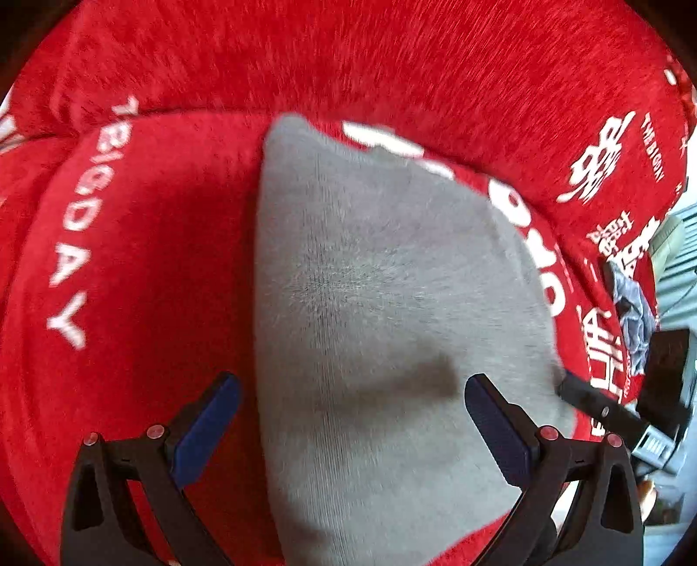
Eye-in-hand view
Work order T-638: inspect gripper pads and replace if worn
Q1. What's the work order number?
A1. T-638

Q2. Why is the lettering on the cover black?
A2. It isn't, the lettering is white.

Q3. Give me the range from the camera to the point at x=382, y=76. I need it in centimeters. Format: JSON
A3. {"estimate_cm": 14.6}

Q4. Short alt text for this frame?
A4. Grey cloth on red printed fabric

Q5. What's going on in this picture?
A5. A gripper with dark jaws is positioned over a piece of grey fabric lying on a red cover with white printing.

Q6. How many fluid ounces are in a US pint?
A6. A US pint is 16 US fluid ounces.

